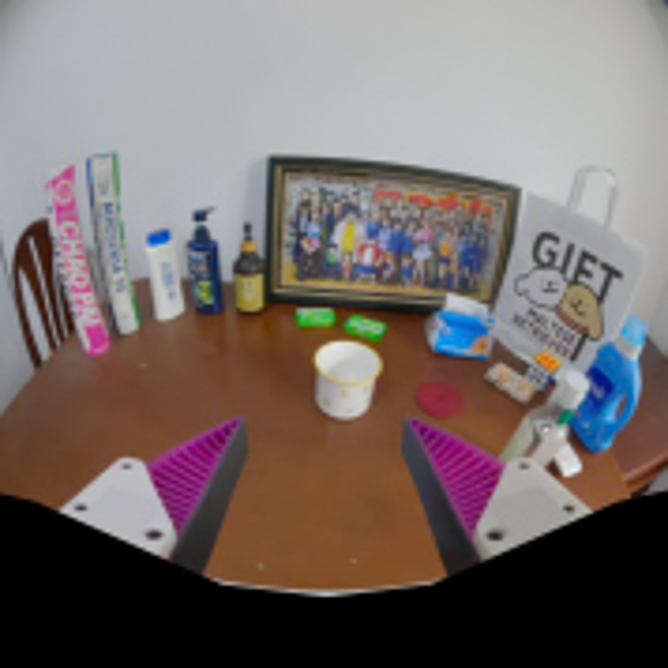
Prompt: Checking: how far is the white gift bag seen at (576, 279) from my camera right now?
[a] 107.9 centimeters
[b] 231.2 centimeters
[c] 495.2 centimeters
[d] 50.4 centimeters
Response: [d] 50.4 centimeters

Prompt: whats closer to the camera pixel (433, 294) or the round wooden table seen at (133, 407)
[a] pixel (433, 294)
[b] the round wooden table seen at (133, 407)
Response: [b] the round wooden table seen at (133, 407)

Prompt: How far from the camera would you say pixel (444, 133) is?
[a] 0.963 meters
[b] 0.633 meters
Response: [b] 0.633 meters

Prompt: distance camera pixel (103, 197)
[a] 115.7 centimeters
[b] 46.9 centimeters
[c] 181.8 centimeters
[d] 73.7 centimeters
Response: [b] 46.9 centimeters

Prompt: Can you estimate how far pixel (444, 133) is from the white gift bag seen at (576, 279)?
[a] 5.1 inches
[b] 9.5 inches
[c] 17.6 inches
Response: [c] 17.6 inches

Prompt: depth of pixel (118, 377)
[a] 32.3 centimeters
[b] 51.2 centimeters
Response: [b] 51.2 centimeters

